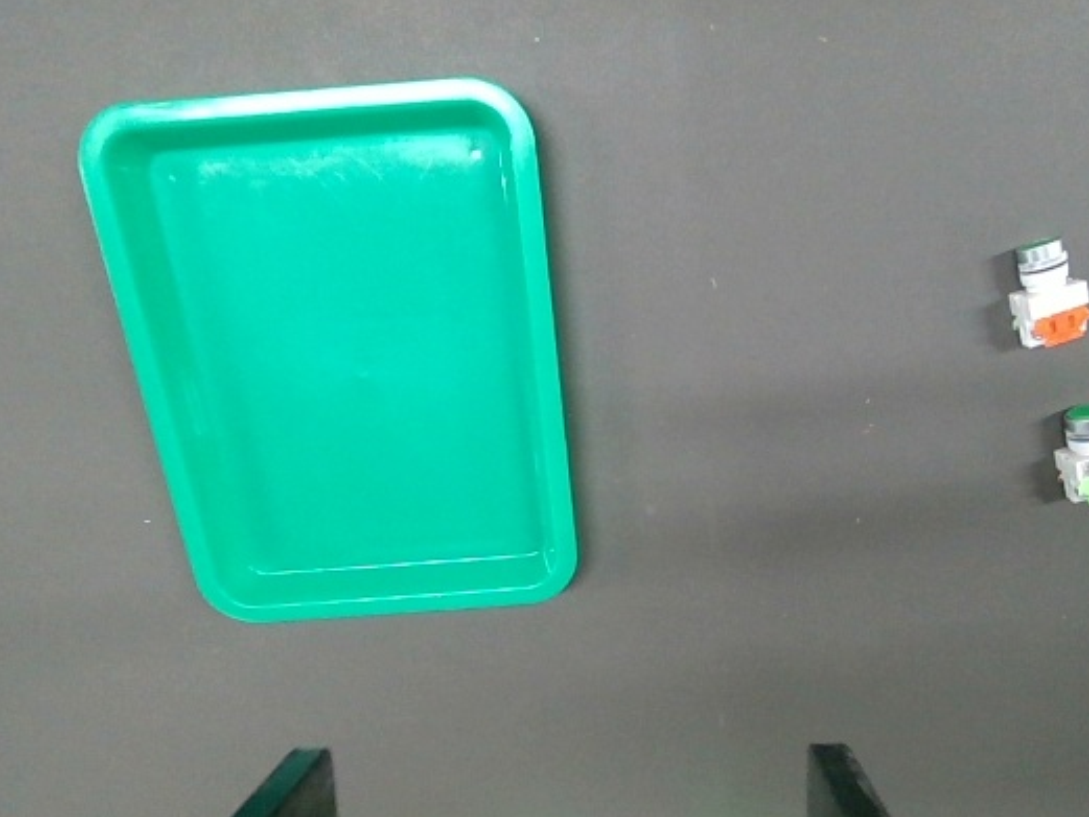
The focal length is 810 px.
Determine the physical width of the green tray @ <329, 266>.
10.3in.
